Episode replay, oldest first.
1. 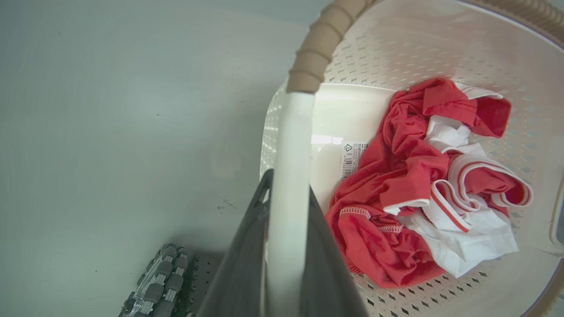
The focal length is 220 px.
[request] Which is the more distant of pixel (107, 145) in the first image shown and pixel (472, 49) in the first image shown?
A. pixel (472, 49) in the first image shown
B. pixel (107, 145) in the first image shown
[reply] B.
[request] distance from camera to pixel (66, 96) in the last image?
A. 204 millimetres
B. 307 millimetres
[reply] B.
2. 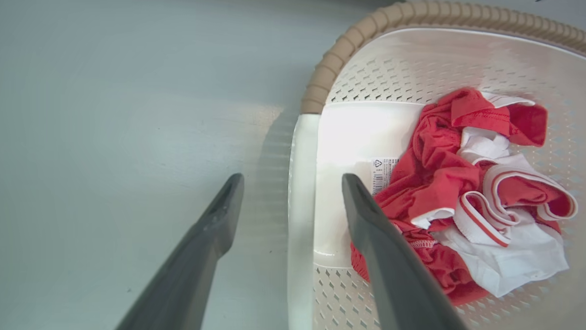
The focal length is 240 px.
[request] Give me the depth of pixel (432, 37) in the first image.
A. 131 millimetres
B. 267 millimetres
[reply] A.
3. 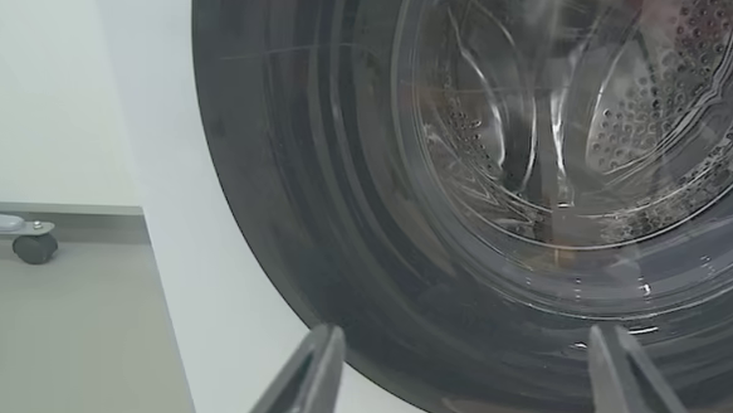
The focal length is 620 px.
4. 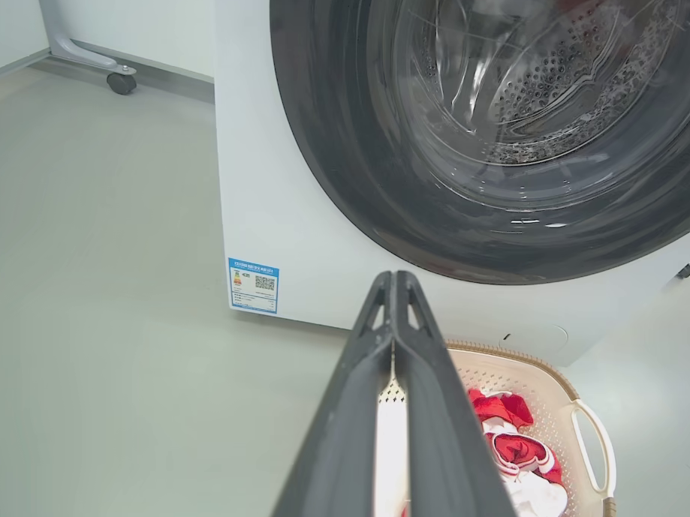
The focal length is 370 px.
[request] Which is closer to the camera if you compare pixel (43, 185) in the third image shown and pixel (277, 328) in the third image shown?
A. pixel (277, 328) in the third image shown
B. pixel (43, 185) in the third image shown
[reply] A.
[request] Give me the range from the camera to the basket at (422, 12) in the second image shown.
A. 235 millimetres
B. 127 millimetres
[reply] B.
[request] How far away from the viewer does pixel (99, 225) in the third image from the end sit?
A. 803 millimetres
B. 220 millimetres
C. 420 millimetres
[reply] B.
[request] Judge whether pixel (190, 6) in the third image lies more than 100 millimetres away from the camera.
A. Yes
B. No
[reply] A.
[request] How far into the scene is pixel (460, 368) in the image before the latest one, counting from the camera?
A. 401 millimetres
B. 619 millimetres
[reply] A.
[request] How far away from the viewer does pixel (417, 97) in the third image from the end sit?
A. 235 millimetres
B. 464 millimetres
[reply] A.
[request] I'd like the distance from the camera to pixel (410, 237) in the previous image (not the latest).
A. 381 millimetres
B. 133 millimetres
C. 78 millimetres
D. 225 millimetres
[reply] A.
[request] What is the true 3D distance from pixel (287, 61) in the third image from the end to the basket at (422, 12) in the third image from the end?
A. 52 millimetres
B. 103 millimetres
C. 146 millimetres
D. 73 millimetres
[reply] C.
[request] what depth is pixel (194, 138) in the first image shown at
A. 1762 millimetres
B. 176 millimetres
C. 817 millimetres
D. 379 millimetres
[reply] D.
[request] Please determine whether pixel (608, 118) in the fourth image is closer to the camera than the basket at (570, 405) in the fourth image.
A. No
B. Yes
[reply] B.
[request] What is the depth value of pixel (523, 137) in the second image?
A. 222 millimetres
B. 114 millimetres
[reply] A.
